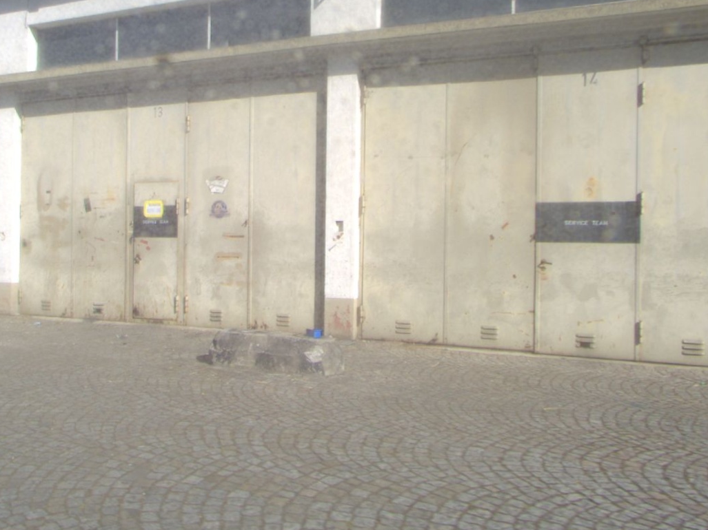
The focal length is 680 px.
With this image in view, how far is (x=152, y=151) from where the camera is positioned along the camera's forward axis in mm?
10156

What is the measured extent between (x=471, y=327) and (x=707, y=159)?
10.4ft

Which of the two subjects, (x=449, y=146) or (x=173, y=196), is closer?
(x=449, y=146)

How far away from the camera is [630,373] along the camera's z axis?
26.9ft

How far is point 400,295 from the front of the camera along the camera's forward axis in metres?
9.16

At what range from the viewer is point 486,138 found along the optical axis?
882 centimetres

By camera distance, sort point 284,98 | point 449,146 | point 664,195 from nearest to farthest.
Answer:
1. point 664,195
2. point 449,146
3. point 284,98

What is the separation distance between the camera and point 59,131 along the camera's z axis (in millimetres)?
10632

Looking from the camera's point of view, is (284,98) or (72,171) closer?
(284,98)

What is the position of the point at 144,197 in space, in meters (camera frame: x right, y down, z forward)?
(-3.27, -1.02, 10.20)

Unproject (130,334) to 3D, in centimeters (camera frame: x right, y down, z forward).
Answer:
(-321, 98, 940)

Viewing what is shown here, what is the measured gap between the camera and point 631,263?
8.48m

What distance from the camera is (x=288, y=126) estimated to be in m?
9.53

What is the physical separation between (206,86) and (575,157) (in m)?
5.15

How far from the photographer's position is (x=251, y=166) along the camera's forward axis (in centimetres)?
970

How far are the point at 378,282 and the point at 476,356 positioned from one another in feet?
5.06

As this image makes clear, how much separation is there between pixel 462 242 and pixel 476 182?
0.75m

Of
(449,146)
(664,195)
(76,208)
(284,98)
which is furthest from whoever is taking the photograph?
(76,208)

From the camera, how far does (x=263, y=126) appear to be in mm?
9625

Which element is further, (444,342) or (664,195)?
(444,342)

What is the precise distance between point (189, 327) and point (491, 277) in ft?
14.3

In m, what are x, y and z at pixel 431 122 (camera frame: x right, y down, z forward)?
(0.97, -1.78, 9.00)

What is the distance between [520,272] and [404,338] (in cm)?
165
